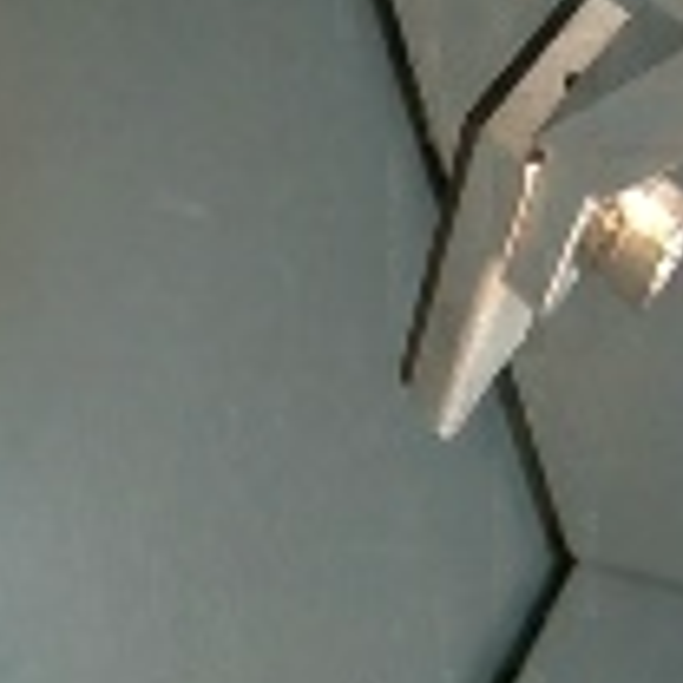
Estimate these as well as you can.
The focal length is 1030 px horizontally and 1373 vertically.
- Range to the spot at pixel column 259, row 101?
- Depth: 29.6 centimeters.
- Distance of the spot at pixel column 528, row 660 from the lens?
- I'd say 38.0 centimeters.
- How far does the camera sit from the spot at pixel column 128, row 220?
- The depth is 26.3 centimeters.
- Please tell me the depth of the spot at pixel column 206, row 371 as seen from the camera.
- Maybe 28.3 centimeters.
- Estimate how far from the lens the spot at pixel column 101, row 344 is.
- Looks like 25.7 centimeters.
- Does the spot at pixel column 154, row 594 lie beyond 60 centimeters of the camera? Return a boolean.
- False
